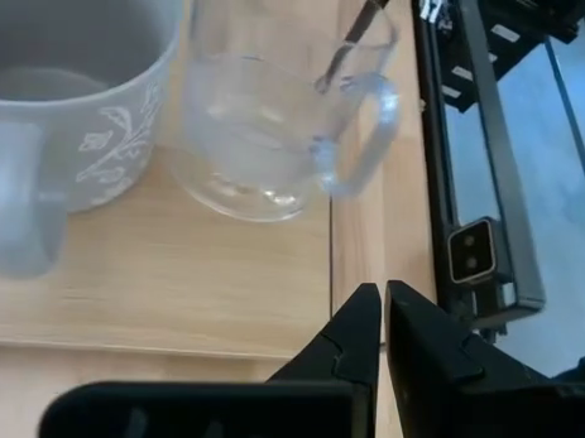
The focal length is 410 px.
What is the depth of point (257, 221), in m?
0.234
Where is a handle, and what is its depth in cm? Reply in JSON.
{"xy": [15, 195], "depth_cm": 10.8}
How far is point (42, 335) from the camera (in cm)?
16.9
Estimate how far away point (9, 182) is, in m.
0.108
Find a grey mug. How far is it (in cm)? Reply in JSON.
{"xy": [48, 67], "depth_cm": 21.4}
